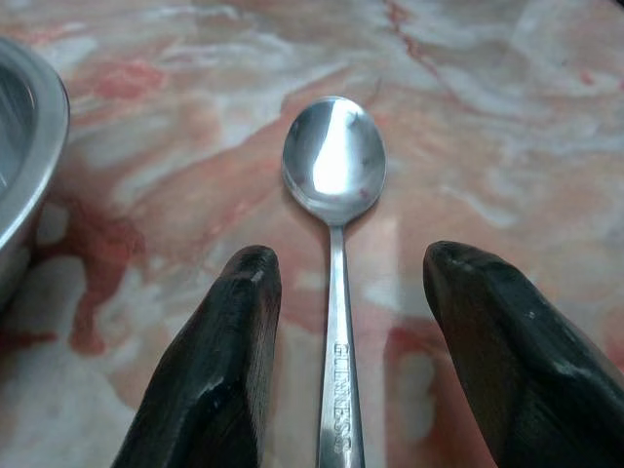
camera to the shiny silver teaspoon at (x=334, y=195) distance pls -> About 14 centimetres.
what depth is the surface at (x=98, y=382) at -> The surface at (x=98, y=382) sits about 10 centimetres away.
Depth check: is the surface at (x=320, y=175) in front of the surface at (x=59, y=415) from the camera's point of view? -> no
